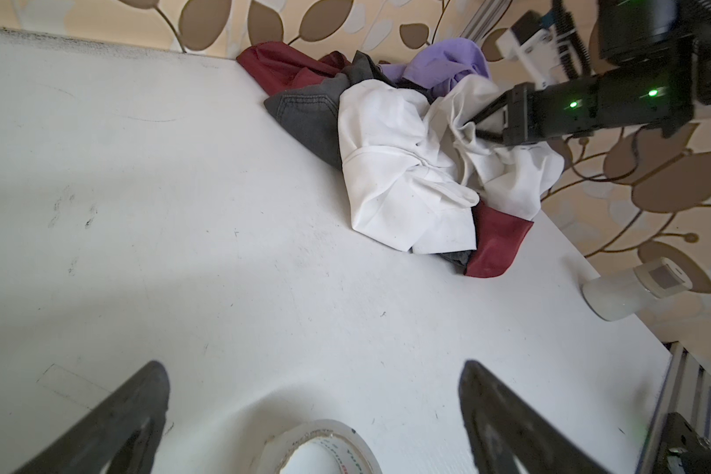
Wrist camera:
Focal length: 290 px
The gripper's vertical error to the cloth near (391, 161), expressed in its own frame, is 3 centimetres down.
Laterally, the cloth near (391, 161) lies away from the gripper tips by 10 centimetres to the right.
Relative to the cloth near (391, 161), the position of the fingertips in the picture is lower.
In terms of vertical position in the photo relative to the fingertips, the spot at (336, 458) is further down.
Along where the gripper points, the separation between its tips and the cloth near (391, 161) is 30 centimetres.
